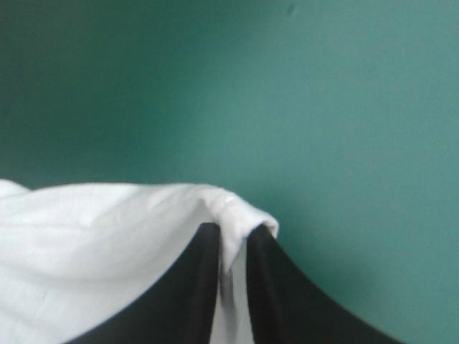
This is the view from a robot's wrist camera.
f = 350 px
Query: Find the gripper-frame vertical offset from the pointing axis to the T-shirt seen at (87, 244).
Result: Go 1.0 inches down.
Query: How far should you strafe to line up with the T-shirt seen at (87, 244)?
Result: 2.7 inches to the left.
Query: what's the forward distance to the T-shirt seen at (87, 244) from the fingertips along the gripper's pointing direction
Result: It's 1.5 inches.
